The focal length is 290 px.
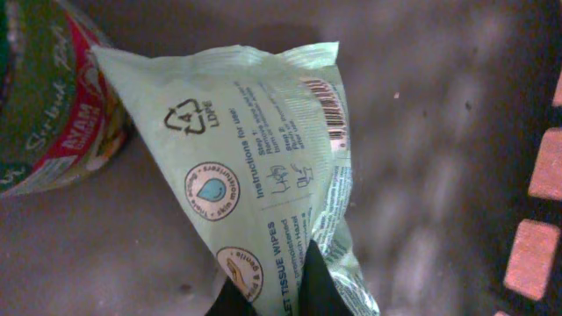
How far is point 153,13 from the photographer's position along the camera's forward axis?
0.371 ft

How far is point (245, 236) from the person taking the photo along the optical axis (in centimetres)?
7.1

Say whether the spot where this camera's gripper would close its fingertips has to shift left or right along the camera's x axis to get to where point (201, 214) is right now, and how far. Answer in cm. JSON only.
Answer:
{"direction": "left", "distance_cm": 1.9}

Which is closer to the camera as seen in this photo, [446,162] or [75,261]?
[75,261]

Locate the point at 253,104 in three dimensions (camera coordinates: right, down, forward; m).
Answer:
(-0.008, -0.015, 0.081)

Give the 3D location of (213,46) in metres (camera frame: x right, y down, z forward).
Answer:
(-0.028, -0.046, 0.116)

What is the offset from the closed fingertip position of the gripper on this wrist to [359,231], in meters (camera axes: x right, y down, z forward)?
(0.035, -0.001, 0.031)

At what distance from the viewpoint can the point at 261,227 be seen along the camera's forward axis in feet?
0.238

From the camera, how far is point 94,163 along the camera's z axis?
9.6cm

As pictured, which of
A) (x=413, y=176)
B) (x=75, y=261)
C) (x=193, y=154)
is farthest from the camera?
(x=413, y=176)

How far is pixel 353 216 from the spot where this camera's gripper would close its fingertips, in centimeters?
4.5

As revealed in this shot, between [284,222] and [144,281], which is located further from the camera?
[144,281]

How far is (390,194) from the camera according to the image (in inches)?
5.05

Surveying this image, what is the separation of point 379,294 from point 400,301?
0.011m

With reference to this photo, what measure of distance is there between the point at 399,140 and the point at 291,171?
7.0 cm

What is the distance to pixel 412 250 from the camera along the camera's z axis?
13.1cm

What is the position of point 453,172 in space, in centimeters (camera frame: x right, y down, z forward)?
(7.9, 0.6, 13.0)

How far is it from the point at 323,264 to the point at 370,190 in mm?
57

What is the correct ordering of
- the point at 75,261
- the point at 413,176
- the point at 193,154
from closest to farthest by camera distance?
the point at 193,154 < the point at 75,261 < the point at 413,176

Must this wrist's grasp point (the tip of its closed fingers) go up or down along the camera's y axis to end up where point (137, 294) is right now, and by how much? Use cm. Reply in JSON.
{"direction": "down", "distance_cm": 2.0}

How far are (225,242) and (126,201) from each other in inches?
2.49

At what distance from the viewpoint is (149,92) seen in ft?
0.241

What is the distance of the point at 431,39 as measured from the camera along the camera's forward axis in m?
0.126

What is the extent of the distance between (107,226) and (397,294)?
0.128 m

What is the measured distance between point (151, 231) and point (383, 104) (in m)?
0.111

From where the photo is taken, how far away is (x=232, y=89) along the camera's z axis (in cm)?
8.1
